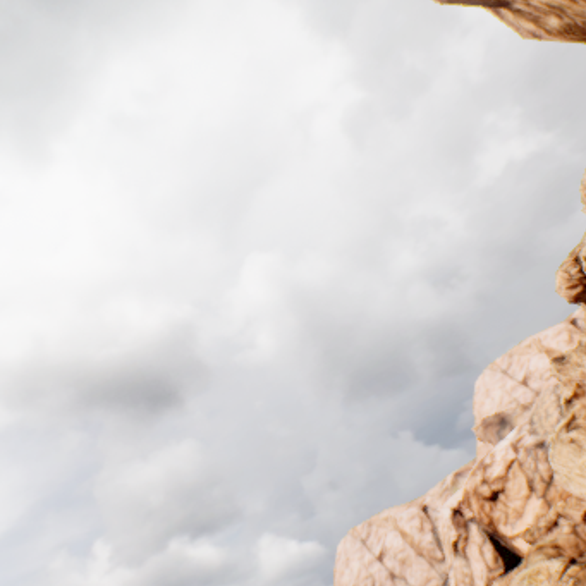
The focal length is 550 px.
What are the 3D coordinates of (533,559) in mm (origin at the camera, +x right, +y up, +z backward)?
(22083, -25085, -60511)

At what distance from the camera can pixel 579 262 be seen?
4246cm

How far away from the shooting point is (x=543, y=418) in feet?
242

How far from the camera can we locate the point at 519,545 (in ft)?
232

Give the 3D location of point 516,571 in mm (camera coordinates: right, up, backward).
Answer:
(21199, -27244, -62608)

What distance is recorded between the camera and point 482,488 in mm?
75674

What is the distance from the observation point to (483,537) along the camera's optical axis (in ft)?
257

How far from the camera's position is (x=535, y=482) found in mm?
71089

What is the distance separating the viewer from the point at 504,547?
2992 inches

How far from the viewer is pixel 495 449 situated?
7660 cm

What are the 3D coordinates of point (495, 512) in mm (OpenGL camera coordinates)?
(23252, -25930, -74710)

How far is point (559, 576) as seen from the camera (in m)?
55.9
